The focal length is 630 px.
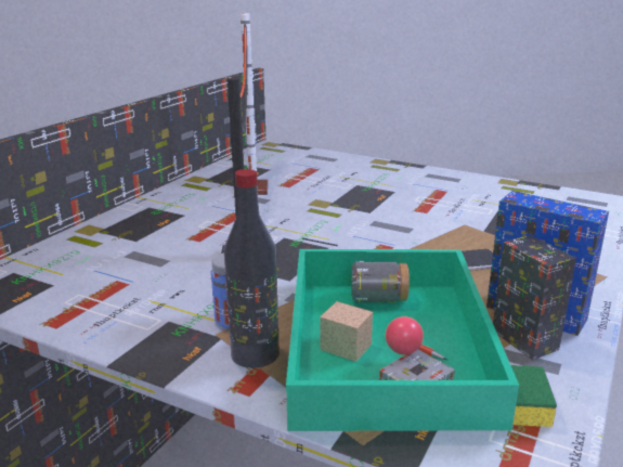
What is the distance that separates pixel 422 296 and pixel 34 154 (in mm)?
844

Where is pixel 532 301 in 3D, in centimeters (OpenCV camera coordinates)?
(33.7, 10.4, 95.3)

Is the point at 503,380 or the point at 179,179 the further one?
the point at 179,179

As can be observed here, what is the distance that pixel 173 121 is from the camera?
5.573 feet

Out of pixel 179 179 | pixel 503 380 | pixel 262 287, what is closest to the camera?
pixel 503 380

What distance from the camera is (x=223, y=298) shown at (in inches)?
41.10

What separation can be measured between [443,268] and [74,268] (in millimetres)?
725

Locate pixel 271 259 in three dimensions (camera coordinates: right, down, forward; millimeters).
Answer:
(-57, 37, 916)

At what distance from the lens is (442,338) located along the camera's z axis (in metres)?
1.033

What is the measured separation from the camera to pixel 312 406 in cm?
82.9

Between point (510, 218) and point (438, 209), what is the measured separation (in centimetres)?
51.2

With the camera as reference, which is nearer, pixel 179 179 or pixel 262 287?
pixel 262 287

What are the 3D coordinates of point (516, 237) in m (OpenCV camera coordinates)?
(0.342, 0.007, 1.044)

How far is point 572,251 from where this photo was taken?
3.260ft

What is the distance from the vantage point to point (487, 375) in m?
0.932

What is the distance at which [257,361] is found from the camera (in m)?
0.968

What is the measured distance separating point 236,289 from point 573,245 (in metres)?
0.532

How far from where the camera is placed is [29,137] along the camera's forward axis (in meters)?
1.321

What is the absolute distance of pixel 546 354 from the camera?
99.0 cm

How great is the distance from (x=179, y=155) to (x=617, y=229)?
3.701 ft

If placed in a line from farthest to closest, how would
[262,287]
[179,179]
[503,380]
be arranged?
[179,179], [262,287], [503,380]

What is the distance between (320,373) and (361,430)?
133 millimetres
